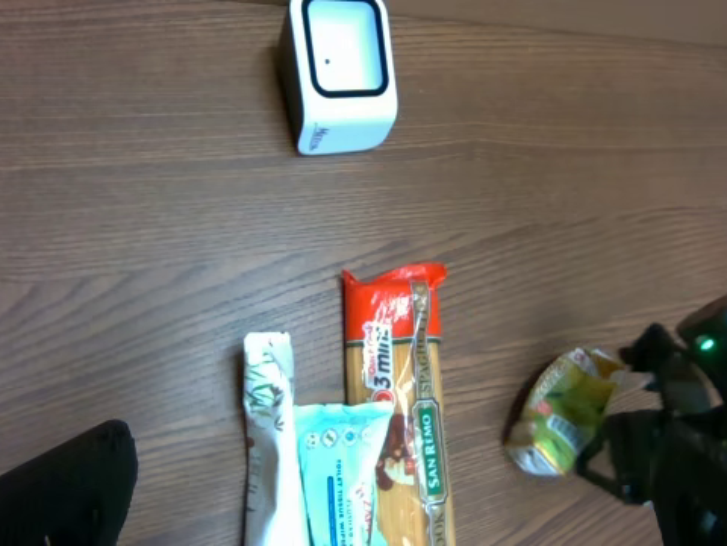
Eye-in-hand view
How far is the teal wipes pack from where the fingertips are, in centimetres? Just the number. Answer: 29.5
